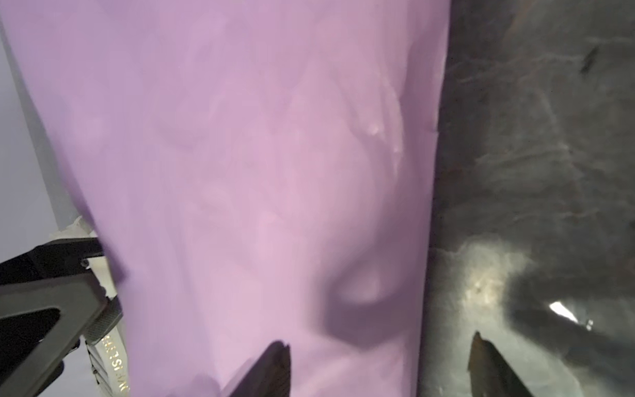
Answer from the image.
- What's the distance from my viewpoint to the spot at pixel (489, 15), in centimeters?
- 7.7 cm
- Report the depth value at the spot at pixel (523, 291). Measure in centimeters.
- 9.1 cm
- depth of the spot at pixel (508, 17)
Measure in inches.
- 2.9 in
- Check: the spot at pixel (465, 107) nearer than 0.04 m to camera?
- No
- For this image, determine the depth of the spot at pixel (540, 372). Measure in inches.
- 3.7 in
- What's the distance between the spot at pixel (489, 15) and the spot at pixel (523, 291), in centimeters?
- 7.0 cm
